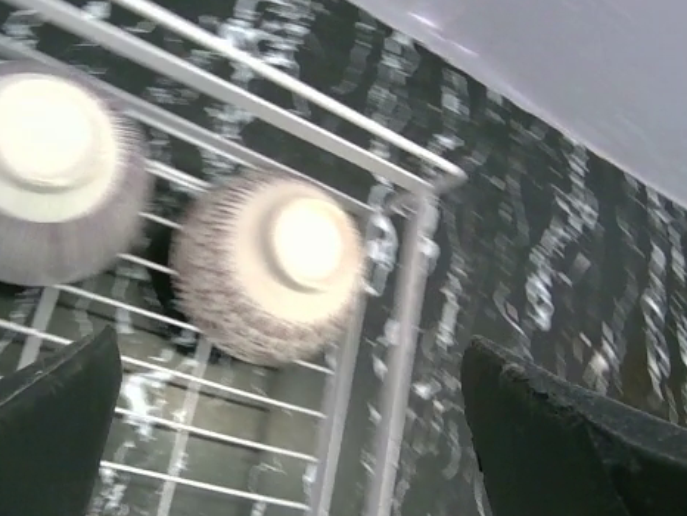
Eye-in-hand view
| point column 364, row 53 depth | 47.9 cm |
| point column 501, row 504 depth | 11.9 cm |
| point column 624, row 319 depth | 57.5 cm |
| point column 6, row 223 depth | 23.7 cm |
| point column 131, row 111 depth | 36.5 cm |
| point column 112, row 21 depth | 37.1 cm |
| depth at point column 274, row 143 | 41.6 cm |
